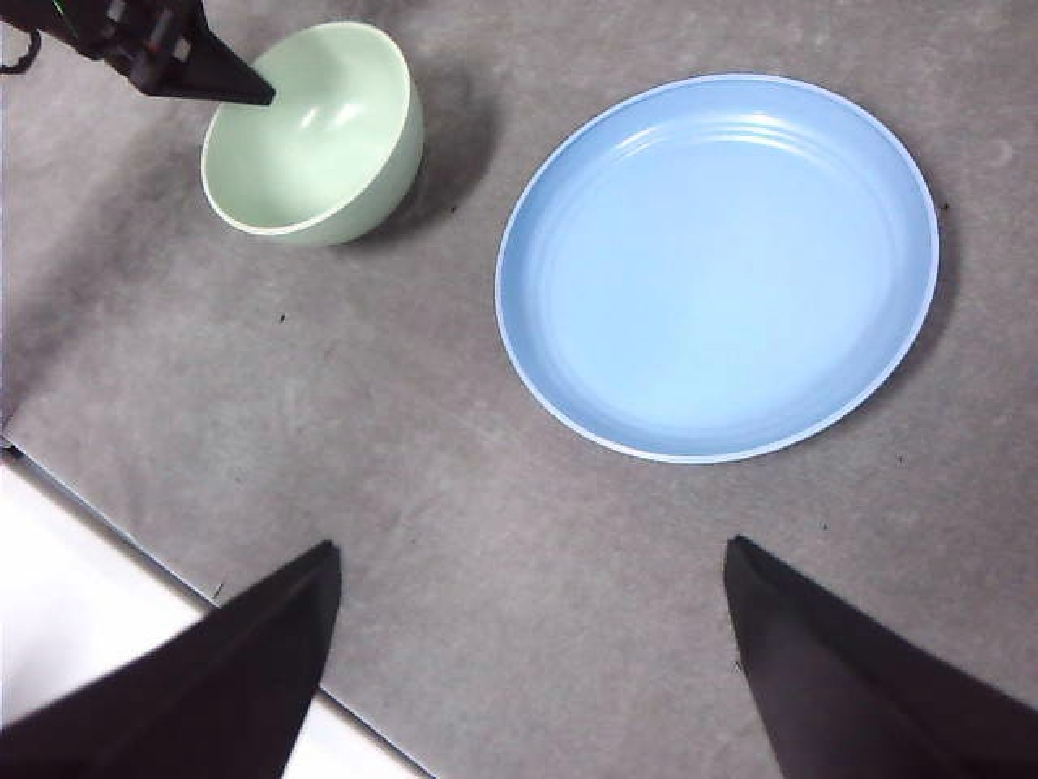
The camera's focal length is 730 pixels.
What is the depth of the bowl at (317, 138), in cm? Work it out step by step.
True size ≈ 13.0 cm
Opposite edges: (206, 133), (424, 133)
Size in pixels = 424 − 206 = 218 px
Depth = focal length × true size / size in pixels = 730 × 13.0 / 218 = 43.5 cm
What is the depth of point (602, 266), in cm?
37.6
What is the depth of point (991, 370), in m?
0.31
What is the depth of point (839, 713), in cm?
8.5
